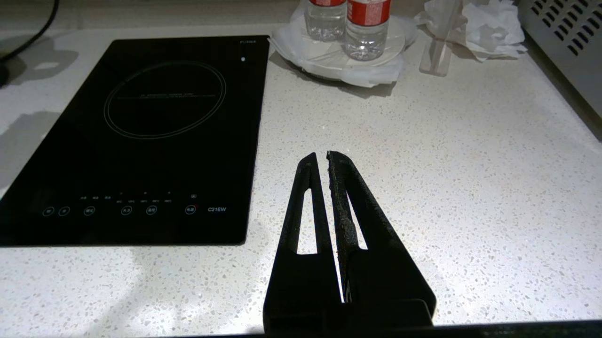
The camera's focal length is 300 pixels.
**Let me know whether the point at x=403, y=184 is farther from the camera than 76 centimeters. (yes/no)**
no

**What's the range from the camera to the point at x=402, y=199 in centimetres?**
35.4 centimeters

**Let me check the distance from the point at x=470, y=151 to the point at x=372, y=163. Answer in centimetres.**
13.1 centimeters

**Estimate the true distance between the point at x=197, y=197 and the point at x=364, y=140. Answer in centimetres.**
22.7 centimeters

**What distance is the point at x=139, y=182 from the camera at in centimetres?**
37.4 centimeters

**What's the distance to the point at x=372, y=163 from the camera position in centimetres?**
38.7 centimeters

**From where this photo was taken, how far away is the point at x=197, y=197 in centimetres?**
35.8 centimeters

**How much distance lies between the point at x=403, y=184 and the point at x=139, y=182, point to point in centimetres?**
32.4 centimeters

